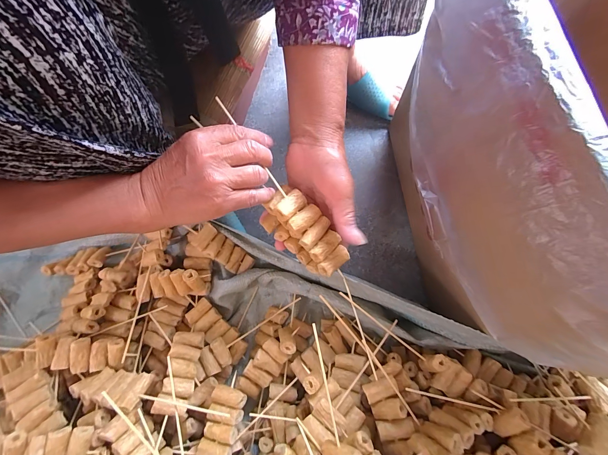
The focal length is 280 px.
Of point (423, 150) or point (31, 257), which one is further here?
point (31, 257)

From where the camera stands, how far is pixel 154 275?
399mm

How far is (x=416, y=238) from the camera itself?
1.513ft

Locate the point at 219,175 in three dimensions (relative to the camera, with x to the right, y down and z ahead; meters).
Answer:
(-0.075, -0.046, 0.250)

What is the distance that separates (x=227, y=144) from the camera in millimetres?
260

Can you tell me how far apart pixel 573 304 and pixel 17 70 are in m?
0.324

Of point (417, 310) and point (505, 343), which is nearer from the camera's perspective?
point (505, 343)

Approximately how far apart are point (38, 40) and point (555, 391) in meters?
0.559

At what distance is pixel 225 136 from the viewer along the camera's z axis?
265 mm

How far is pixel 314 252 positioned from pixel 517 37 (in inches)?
9.19

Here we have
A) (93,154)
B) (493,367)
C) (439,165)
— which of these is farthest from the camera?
(493,367)

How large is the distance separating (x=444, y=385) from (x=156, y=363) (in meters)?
0.390

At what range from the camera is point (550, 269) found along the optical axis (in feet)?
0.548

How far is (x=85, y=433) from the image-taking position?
0.297 meters

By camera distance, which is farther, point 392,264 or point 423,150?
point 392,264

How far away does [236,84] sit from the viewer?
45.1 centimetres

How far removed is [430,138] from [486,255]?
0.120 metres

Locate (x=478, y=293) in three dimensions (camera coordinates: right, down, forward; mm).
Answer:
(141, 54, 227)

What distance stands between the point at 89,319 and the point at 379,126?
1.892 feet

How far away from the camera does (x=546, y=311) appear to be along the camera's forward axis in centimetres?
17.2

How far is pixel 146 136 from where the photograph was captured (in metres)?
0.276

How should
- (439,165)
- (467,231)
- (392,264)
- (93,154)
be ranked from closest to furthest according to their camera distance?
(93,154) < (467,231) < (439,165) < (392,264)

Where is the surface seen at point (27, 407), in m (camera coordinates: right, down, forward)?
(-0.320, 0.208, 0.327)
